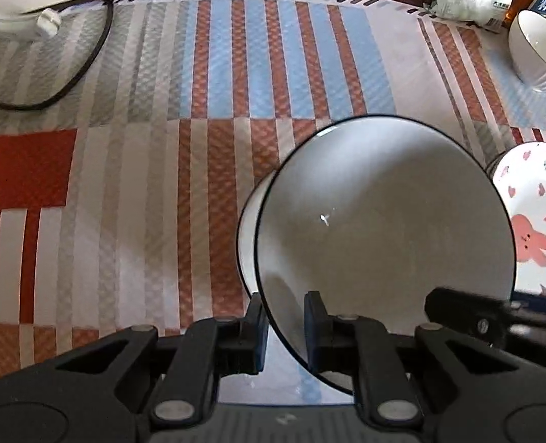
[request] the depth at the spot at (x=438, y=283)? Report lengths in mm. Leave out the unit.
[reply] 165
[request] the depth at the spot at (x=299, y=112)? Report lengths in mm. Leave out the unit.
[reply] 304
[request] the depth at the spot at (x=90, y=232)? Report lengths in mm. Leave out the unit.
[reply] 255
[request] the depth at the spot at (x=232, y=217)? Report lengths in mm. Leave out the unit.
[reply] 269
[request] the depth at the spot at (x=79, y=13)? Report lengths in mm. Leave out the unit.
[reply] 321
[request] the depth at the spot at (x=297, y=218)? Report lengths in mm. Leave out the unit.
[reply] 157
